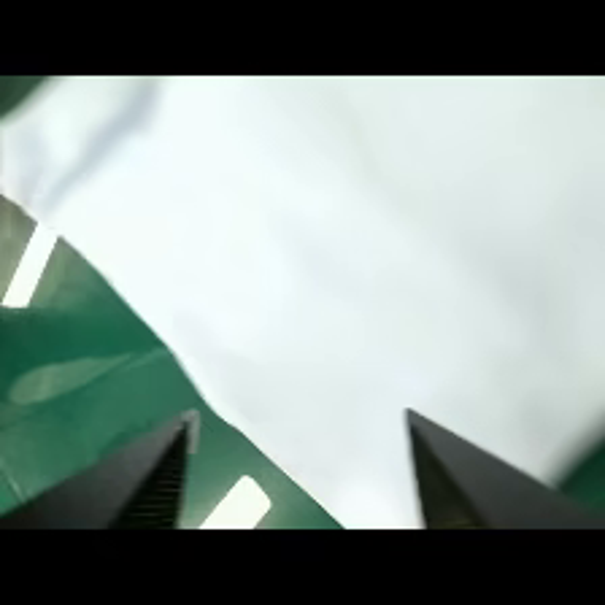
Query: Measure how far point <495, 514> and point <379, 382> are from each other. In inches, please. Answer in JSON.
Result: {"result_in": 7}
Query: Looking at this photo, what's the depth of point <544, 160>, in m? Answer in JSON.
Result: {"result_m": 0.24}
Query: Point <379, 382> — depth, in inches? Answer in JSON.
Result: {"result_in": 11}
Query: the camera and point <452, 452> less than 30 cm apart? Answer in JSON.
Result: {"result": true}
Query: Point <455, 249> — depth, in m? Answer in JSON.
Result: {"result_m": 0.26}
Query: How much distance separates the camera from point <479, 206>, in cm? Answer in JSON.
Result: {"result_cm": 25}
